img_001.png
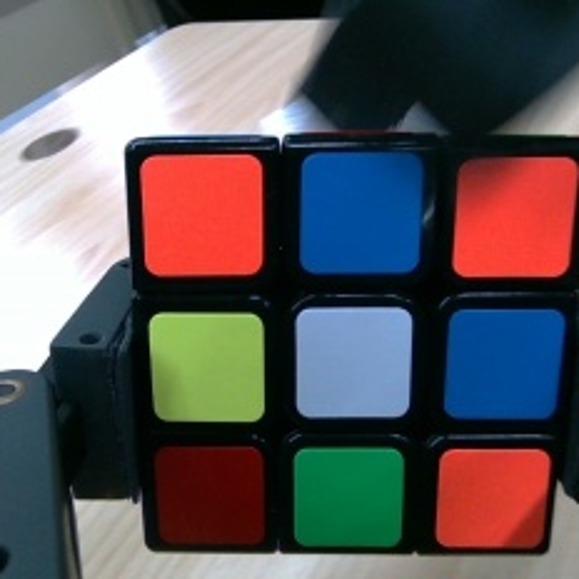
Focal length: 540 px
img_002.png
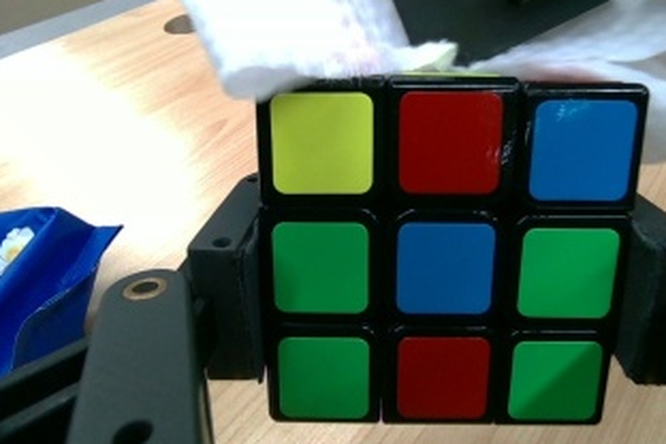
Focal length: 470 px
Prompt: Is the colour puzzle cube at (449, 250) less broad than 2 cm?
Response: no

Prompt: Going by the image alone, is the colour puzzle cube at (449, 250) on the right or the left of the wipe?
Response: right

